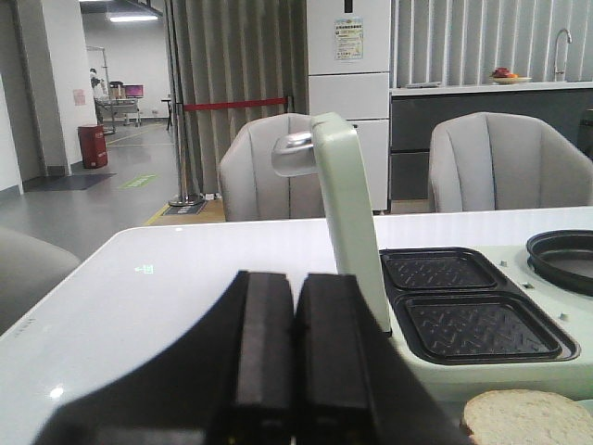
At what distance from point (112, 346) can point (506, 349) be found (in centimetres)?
40.4

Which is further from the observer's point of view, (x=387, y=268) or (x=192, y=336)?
(x=387, y=268)

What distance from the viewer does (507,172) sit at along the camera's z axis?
4.751 feet

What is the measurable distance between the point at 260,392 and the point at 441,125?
57.66 inches

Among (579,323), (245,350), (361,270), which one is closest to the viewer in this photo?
(245,350)

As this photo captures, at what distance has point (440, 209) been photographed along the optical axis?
4.361ft

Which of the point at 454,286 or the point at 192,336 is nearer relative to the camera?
the point at 192,336

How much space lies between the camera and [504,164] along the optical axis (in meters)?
1.45

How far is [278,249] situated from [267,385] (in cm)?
70.5

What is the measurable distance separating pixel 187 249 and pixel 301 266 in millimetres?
218

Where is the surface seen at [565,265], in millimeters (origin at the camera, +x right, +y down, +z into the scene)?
(322, 74, 553)

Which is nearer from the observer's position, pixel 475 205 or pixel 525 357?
pixel 525 357

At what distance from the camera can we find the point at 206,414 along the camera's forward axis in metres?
0.07

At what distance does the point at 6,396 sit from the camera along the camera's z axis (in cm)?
43.4

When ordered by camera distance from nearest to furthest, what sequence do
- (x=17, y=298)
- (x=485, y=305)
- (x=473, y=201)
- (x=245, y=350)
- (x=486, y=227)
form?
(x=245, y=350)
(x=485, y=305)
(x=17, y=298)
(x=486, y=227)
(x=473, y=201)

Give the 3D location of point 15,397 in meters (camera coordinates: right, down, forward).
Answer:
(-0.265, 0.182, 0.434)

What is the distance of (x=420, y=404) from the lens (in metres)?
0.07

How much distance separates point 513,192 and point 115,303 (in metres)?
1.25

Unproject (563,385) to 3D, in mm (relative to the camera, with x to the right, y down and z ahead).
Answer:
(211, 143, 365)

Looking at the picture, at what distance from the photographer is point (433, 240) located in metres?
0.80

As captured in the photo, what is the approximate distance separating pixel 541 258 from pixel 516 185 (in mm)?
971

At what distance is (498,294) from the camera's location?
1.566ft

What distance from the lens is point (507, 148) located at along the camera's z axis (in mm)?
1453
